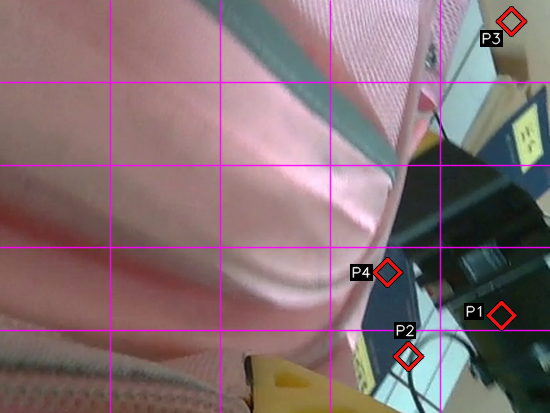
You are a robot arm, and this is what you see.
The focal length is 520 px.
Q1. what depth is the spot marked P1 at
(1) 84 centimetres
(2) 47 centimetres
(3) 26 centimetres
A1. (3) 26 centimetres

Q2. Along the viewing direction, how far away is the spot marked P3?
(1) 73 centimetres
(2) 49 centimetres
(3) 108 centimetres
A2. (2) 49 centimetres

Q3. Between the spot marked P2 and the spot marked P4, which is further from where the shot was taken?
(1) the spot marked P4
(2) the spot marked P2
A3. (2) the spot marked P2

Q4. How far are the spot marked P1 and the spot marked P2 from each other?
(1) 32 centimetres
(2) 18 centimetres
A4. (1) 32 centimetres

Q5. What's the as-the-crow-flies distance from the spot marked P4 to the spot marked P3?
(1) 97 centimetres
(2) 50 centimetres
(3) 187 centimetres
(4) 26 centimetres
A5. (4) 26 centimetres

